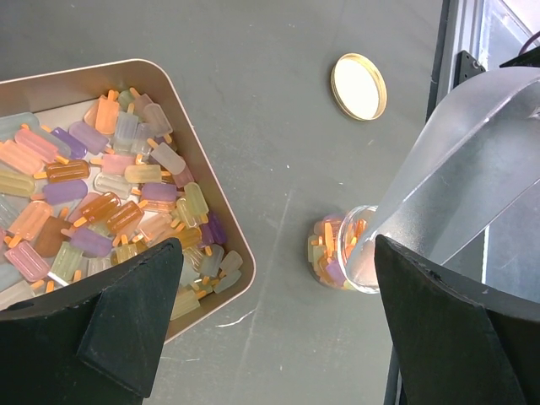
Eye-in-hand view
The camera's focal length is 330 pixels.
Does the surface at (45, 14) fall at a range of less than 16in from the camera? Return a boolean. true
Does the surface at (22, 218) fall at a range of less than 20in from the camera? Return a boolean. true
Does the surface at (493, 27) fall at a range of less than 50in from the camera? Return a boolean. true
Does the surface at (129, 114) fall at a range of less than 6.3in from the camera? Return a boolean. false
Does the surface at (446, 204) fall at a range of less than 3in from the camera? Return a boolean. false
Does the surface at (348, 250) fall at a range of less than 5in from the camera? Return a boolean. false
